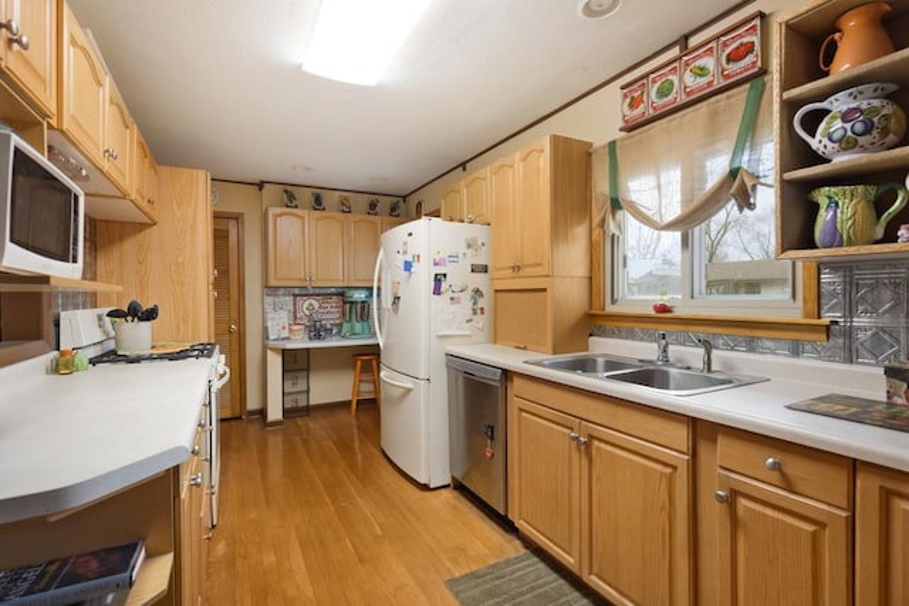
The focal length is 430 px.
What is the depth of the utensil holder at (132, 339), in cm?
228.9
